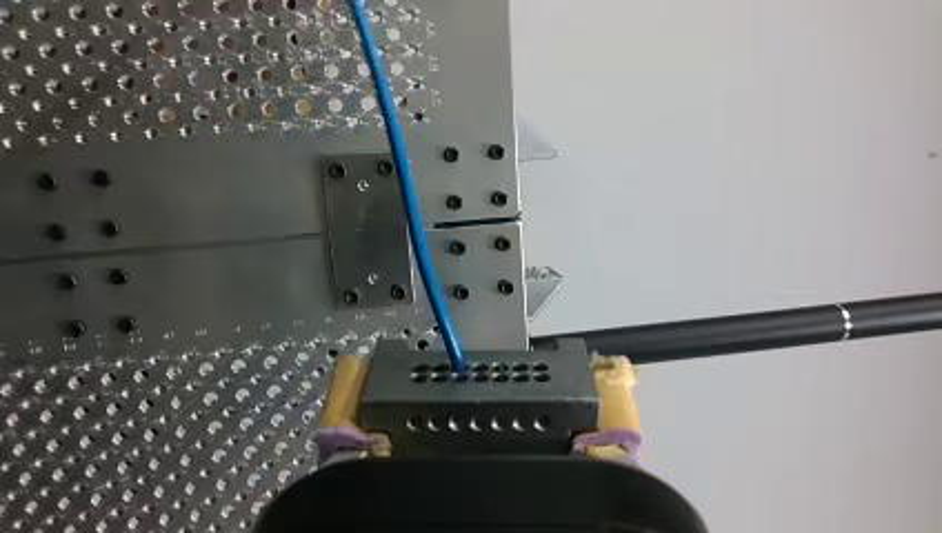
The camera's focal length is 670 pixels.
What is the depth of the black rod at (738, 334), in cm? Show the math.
True size ≈ 2.8 cm
Edges: (737, 317), (741, 352)
Size in pixels = √((741 − 737)² + (352 − 317)²) = 35 px
Depth = focal length × true size / size in pixels = 670 × 2.8 / 35 = 53.6 cm
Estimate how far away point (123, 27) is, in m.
0.390
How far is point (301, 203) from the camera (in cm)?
42.0
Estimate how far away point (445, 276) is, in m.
0.442
